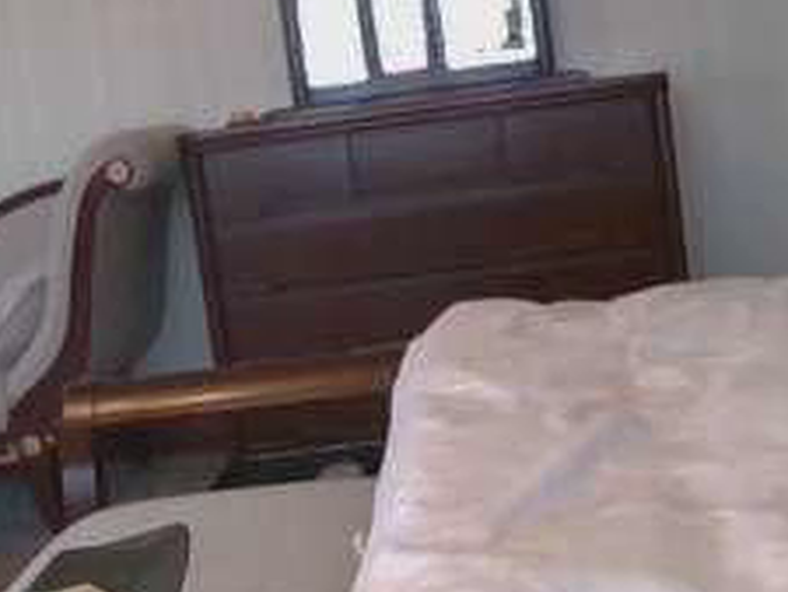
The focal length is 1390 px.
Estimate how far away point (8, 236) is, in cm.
361.3
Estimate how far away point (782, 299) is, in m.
1.582
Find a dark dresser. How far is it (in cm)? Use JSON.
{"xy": [344, 218], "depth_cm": 328.3}
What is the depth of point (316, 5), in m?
3.676
